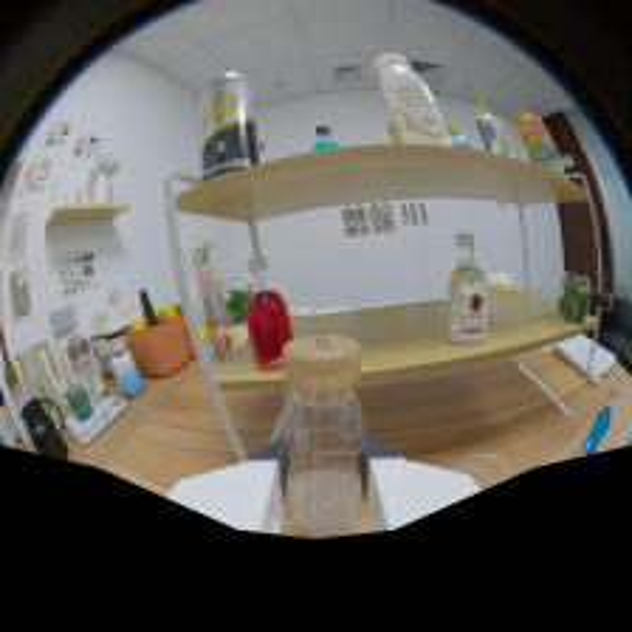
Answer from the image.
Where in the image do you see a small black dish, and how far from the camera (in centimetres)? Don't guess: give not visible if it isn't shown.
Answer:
not visible
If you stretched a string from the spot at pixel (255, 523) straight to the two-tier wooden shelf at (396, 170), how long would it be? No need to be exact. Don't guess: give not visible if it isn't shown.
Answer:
Roughly 24 cm in a straight line.
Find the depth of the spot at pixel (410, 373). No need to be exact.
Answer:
18 cm or so.
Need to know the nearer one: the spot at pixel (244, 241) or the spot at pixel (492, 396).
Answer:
That would be the spot at pixel (492, 396).
